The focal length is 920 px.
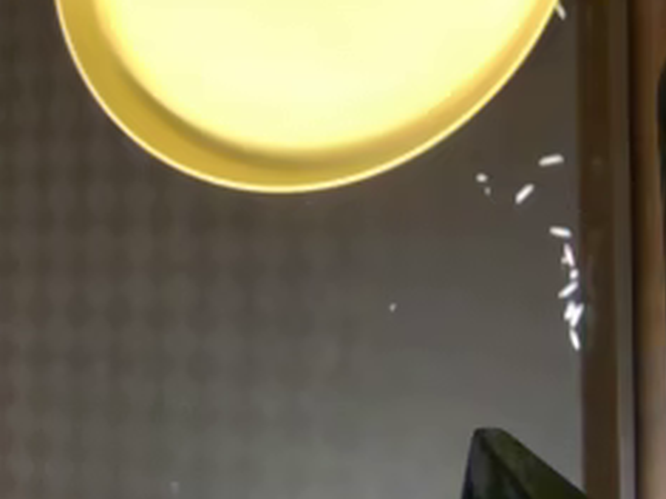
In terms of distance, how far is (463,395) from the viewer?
30.5 cm

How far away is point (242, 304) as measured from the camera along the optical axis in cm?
32.8

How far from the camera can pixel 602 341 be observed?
29.2 centimetres

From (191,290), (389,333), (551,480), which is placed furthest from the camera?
(191,290)

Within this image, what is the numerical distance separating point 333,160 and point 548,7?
8.4 centimetres

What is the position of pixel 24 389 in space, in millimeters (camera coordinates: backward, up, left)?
(-358, -56, 123)

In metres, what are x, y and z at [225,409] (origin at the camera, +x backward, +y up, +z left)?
(-0.331, -0.057, 0.039)

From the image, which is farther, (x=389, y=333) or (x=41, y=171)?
(x=41, y=171)

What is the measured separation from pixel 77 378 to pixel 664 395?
20.3 cm

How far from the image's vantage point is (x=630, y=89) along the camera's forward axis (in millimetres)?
287

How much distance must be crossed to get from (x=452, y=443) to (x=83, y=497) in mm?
143

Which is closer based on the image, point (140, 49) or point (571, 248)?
point (571, 248)

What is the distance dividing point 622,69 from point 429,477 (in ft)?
0.461

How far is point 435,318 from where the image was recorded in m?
0.307

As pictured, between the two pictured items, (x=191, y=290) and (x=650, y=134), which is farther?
(x=191, y=290)

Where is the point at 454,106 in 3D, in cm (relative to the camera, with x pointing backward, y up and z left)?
(-29.8, 4.6, -3.7)

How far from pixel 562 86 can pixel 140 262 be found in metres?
0.160

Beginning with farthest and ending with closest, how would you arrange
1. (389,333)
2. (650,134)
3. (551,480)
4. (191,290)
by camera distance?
(191,290) > (389,333) > (650,134) > (551,480)

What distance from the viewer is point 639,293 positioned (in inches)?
11.35

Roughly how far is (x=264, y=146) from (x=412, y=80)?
56mm

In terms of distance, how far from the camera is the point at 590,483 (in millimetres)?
294

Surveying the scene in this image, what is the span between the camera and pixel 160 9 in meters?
0.335

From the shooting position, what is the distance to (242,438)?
0.329 metres
